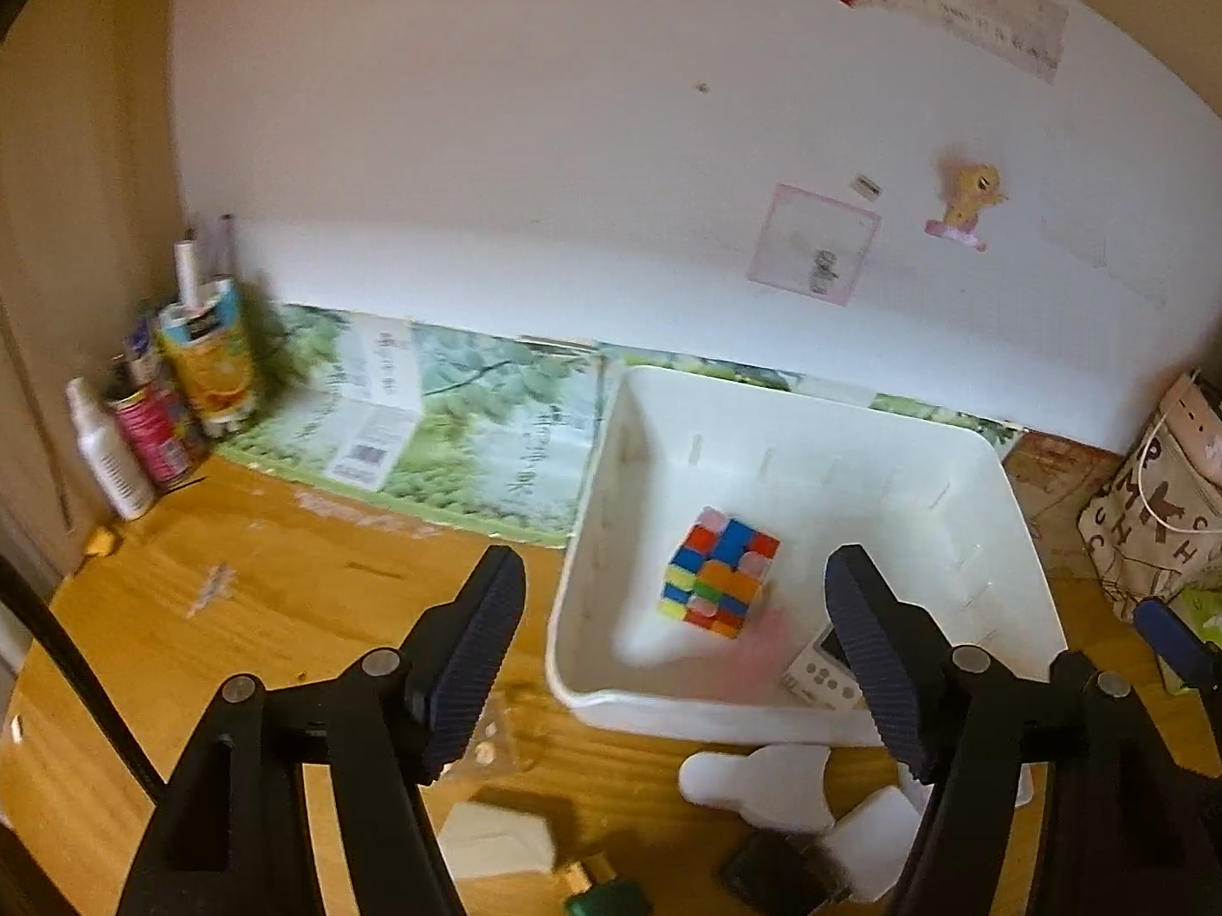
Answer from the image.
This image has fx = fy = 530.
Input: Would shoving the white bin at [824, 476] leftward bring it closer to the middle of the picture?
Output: Yes.
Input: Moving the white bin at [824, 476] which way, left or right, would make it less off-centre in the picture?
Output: Left.
